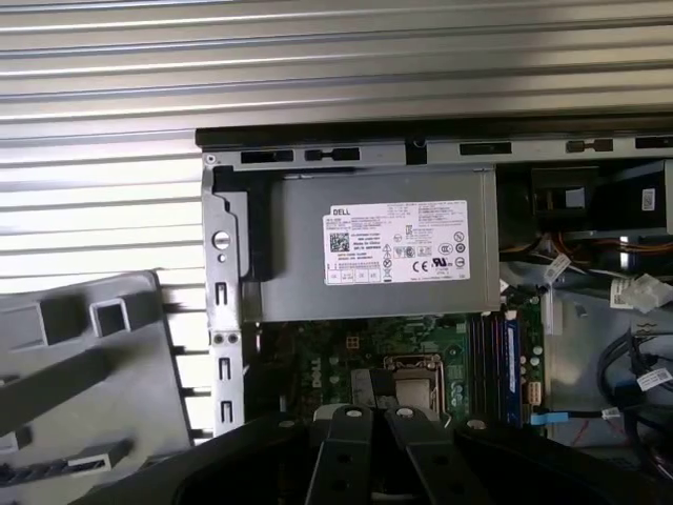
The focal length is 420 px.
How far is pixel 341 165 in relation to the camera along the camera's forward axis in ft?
0.698

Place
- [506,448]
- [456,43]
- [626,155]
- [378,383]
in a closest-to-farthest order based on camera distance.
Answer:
[506,448] → [378,383] → [626,155] → [456,43]

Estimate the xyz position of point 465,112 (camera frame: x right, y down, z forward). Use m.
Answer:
(0.115, -0.130, 0.371)

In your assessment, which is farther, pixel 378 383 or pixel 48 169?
pixel 48 169

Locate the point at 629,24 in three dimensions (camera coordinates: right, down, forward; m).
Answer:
(0.260, -0.206, 0.366)

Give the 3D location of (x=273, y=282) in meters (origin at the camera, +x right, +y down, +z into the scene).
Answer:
(-0.034, 0.014, 0.223)

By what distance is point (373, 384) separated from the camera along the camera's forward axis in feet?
0.498

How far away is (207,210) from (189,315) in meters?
0.201

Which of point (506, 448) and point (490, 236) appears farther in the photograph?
point (490, 236)

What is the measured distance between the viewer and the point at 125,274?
1.228ft

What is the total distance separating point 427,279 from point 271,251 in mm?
85

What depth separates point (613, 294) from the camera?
0.275 metres

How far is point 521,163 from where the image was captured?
0.713ft

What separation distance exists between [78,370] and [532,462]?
366mm

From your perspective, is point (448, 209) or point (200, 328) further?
point (200, 328)

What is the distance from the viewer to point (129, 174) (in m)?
0.377

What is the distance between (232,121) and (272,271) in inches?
8.19

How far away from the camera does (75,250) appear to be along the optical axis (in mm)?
379

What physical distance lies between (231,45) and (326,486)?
38.6cm

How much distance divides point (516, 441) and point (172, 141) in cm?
36.8

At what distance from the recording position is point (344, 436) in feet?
0.331

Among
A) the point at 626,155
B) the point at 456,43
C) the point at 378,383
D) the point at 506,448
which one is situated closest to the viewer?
the point at 506,448

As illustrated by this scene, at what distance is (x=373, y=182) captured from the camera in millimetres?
223
